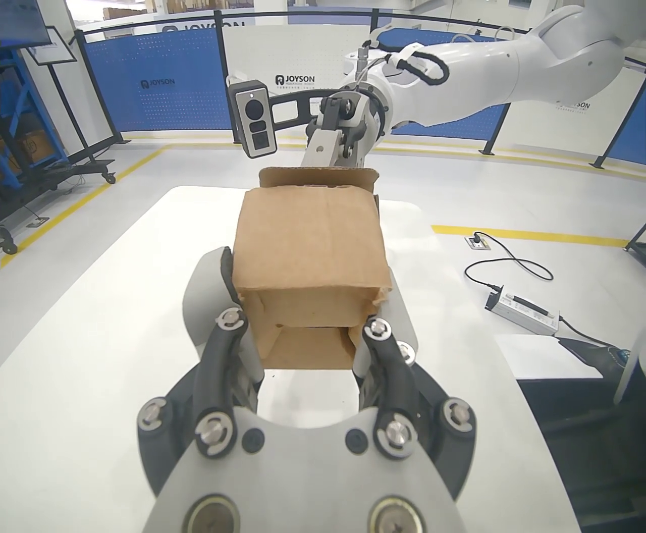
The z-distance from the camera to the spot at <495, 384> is 26.2 cm.
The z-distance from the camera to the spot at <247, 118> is 23.4 cm.
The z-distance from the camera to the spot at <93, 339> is 27.8 cm.
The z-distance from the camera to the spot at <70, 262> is 128.6 cm.
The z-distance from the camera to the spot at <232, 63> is 228.0 cm.
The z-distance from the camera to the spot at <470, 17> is 195.7 cm.
